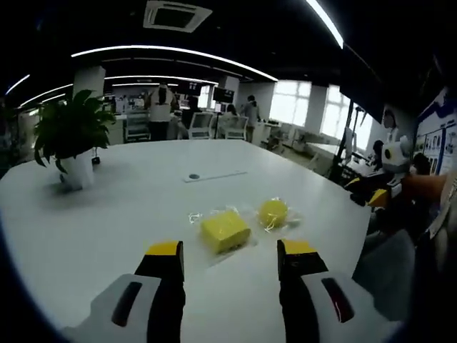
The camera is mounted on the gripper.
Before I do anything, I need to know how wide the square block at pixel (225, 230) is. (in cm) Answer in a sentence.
The true width of the square block at pixel (225, 230) is 10 cm.
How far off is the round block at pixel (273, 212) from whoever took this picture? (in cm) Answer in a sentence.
The round block at pixel (273, 212) has a depth from the camera of 38 cm.
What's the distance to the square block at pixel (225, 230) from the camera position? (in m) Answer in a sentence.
The distance between the lens and the square block at pixel (225, 230) is 0.30 m.
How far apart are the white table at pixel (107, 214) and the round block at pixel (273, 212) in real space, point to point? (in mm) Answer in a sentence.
distance from the white table at pixel (107, 214) to the round block at pixel (273, 212) is roughly 453 mm
